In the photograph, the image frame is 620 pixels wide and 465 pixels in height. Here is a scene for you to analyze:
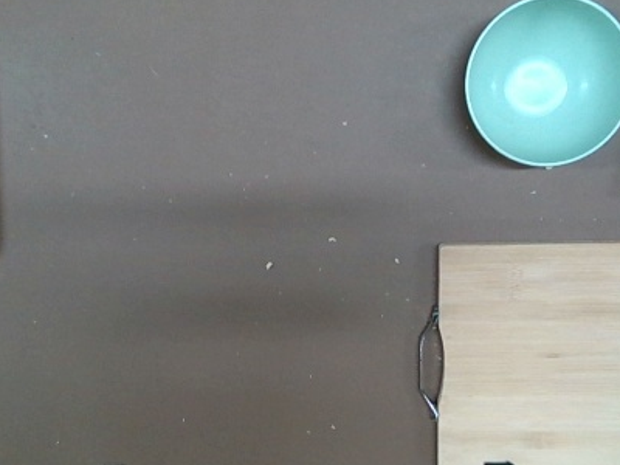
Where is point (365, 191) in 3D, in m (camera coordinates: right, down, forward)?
(0.052, -0.038, 0.557)

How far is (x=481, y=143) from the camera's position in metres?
0.535

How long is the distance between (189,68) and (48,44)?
13.7 centimetres

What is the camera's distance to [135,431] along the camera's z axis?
2.082 feet

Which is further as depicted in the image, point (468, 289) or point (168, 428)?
point (168, 428)

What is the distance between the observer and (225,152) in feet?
1.871

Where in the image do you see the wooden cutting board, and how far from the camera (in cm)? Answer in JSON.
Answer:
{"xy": [575, 363], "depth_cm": 54.2}

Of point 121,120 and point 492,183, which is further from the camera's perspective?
point 121,120

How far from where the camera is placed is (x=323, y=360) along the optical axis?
59.1 cm

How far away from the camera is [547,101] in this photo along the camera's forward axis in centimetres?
50.9

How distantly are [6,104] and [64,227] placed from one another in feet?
0.417

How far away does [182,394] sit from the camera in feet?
2.032

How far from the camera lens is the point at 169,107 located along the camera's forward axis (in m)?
0.571

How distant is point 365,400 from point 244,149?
0.272 metres

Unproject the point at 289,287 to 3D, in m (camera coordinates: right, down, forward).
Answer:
(-0.019, 0.054, 0.583)

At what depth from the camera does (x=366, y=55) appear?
53.7 cm

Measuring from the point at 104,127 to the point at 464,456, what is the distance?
0.471 metres

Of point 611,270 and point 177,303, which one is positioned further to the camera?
point 177,303
